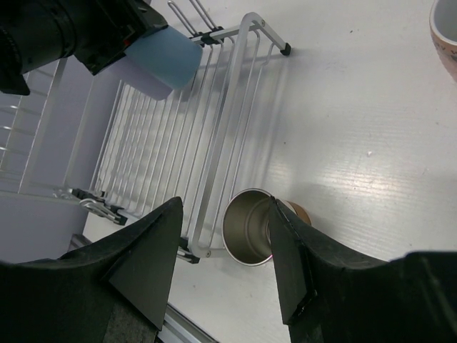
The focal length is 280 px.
### Suppose the salmon-pink mug and the light blue cup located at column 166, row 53 traded spots. Would the salmon-pink mug then be farther from the camera than the light blue cup?
(1) yes (2) no
(1) yes

### If the true camera distance of the light blue cup were mistakenly recorded as the distance of the salmon-pink mug, would the recorded value for the salmon-pink mug be too low or too high?
(1) too high (2) too low
(1) too high

### If you guide a person facing the camera toward the salmon-pink mug by clock directions, with 12 straight ahead, is it closer to 3 o'clock or 9 o'clock?
(1) 3 o'clock (2) 9 o'clock
(2) 9 o'clock

### Looking at this photo directly, which side of the picture is the salmon-pink mug on, right or left?
(1) left (2) right
(2) right

### Which side of the light blue cup do I put my fingers on to slide it closer to the gripper, right or left, in the camera view?
(1) right (2) left
(2) left

